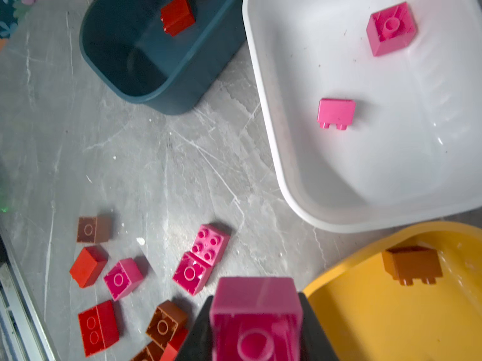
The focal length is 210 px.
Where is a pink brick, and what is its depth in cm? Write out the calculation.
Pixel: (255, 310)
Edge pixels: (212, 329), (301, 329)
Apparent size = 301 - 212 = 89 px
Physical size ≈ 2.9 cm
Distance = focal length * physical size / apparent size = 210 * 2.9 / 89 = 6.8 cm
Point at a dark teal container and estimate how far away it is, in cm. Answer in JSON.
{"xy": [160, 70], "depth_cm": 30.1}
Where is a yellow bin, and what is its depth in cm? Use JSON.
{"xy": [461, 329], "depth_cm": 18.1}
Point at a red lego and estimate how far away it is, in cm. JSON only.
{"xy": [96, 319], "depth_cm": 25.9}
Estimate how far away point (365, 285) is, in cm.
20.3
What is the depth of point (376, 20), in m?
0.209
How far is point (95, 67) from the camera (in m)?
0.247
